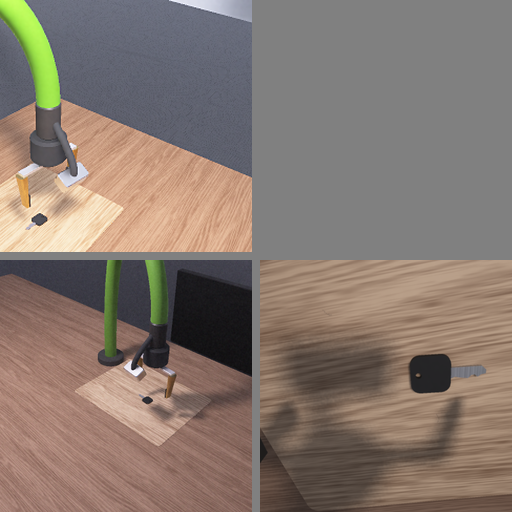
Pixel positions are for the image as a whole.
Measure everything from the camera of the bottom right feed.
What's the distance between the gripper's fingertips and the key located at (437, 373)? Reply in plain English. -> 6.5 cm from the fingertips.
